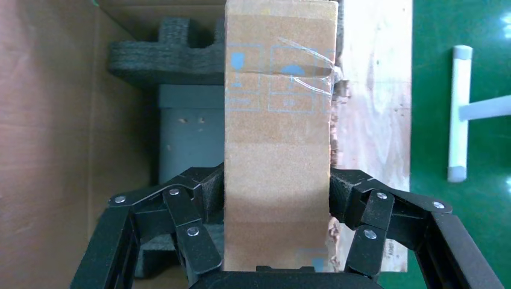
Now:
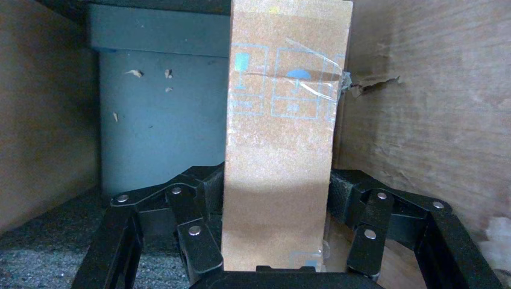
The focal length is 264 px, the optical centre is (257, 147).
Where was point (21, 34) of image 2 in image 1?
[123, 102]
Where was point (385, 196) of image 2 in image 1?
on the gripper
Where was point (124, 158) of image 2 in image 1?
[172, 174]
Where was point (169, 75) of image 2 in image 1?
[202, 121]
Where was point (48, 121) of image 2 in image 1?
[129, 151]
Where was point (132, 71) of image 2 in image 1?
[179, 120]
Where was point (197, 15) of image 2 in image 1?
[219, 86]
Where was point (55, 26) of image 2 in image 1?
[137, 96]
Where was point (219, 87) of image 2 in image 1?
hidden
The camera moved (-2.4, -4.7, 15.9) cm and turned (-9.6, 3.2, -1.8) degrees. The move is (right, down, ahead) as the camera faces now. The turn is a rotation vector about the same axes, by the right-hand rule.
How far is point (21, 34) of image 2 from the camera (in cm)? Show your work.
Same point in image 1: (123, 102)
Lens distortion: small
With the camera's turn undone = (123, 102) rotated by (9.6, -3.2, 1.8) degrees = (99, 48)
Parallax in x = 99 - 21 = 78 px
Pixels from centre = 99 - 257 = -158 px
Depth = (focal length * move right - pixels from centre * move ahead) / parallax = (264 * (-2.4) - (-158) * 15.9) / 78 = (-633.6 - (-2512.2)) / 78 = 1878.6 / 78 = 24.1 cm
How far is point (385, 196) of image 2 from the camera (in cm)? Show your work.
Same point in image 1: it moves with the camera, so can't triangulate
Estimated depth: about 10.8 cm
